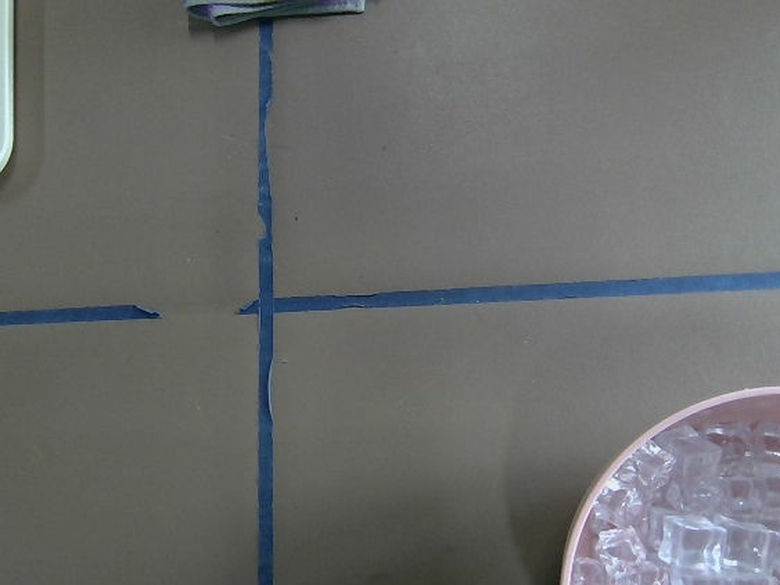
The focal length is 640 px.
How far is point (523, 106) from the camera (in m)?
0.413
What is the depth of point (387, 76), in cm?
42.8
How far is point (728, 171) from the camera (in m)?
0.391
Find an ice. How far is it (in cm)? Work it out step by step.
Position in the image: (693, 541)
Edge pixels: (662, 537), (721, 547)
Size in the image = √((721 − 662)² + (547 − 537)²) = 60 px
Actual size ≈ 2.9 cm
Depth = focal length × actual size / size in the image = 640 × 2.9 / 60 = 30.9 cm
